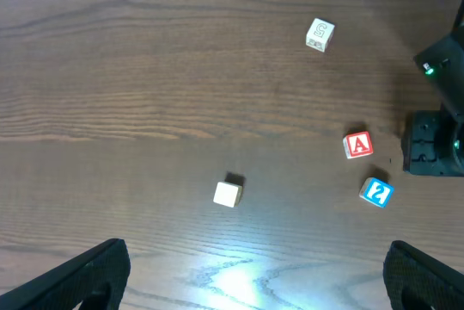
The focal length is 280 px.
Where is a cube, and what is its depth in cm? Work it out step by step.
Position in the image: (321, 30)
Edges: (309, 29), (330, 39)
Apparent span = sqrt((330 - 309)**2 + (39 - 29)**2) = 23 px
Actual span ~ 3.3 cm
Depth = focal length * actual span / apparent span = 280 * 3.3 / 23 = 40.2 cm
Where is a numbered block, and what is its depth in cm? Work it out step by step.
Position in the image: (357, 145)
Edges: (344, 147), (371, 142)
Apparent span = sqrt((371 - 344)**2 + (147 - 142)**2) = 27 px
Actual span ~ 3.5 cm
Depth = focal length * actual span / apparent span = 280 * 3.5 / 27 = 36.3 cm
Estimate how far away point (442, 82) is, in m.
0.193
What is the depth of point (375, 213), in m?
0.390
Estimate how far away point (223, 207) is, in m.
0.427
